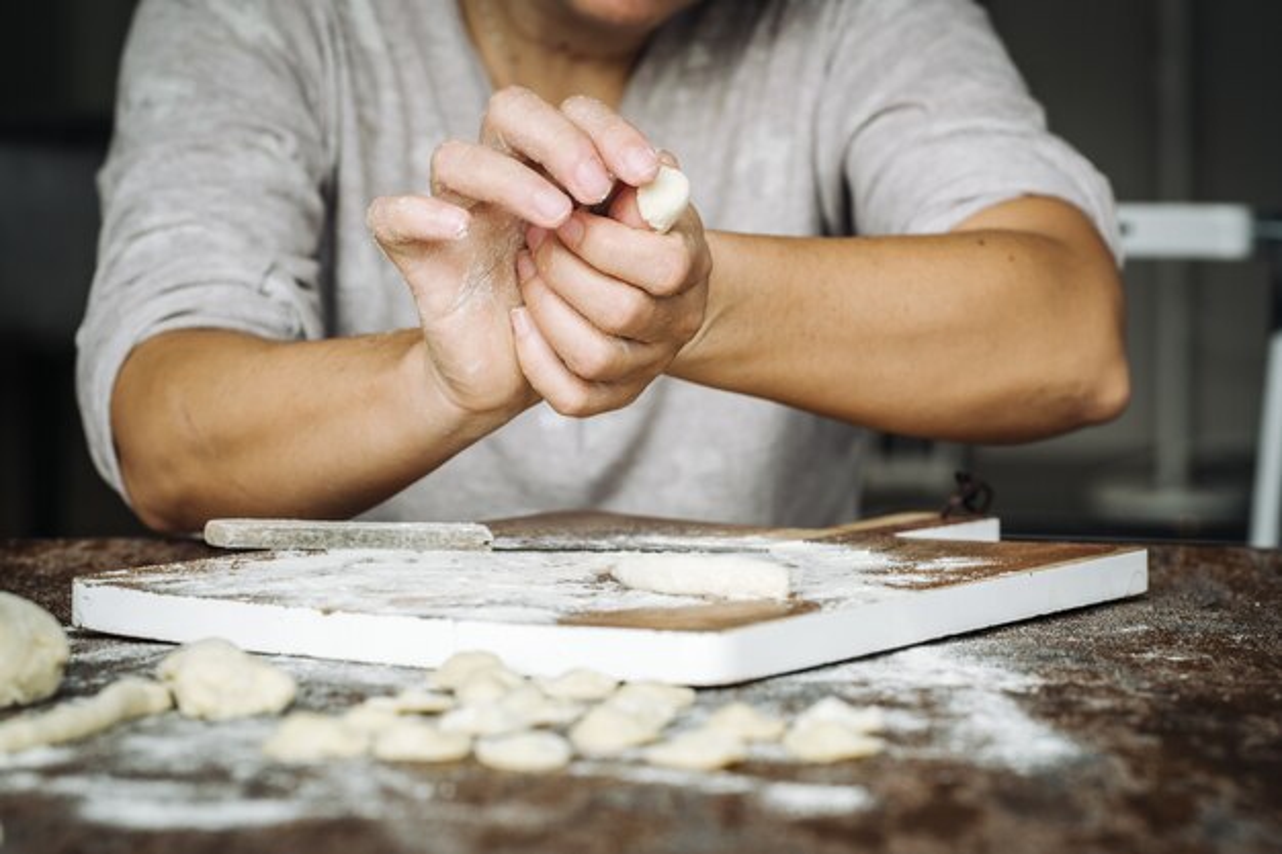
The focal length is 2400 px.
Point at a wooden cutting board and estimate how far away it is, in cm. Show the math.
Pixel: (607, 615)
Edge pixels: (74, 615), (1147, 574)
Span in pixels = √((1147 - 74)² + (615 - 574)²) = 1074 px
Real span ≈ 52.0 cm
Depth = focal length × real span / span in pixels = 2400 × 52.0 / 1074 = 116.2 cm
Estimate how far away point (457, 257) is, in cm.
126.1
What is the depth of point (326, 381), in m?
1.508
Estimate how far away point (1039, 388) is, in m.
1.650
